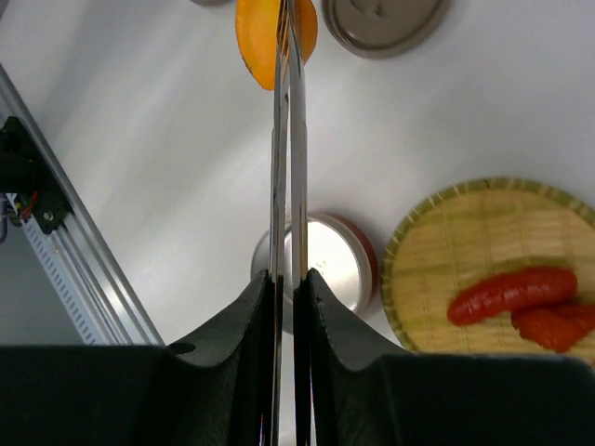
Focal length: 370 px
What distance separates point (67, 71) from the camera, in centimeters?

about 52.1 centimeters

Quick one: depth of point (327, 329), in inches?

about 3.4 inches

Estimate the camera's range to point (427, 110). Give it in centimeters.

about 31.7 centimeters

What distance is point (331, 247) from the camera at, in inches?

about 12.5 inches

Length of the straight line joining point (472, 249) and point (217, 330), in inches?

about 10.7 inches

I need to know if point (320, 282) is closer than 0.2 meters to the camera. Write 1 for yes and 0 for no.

1

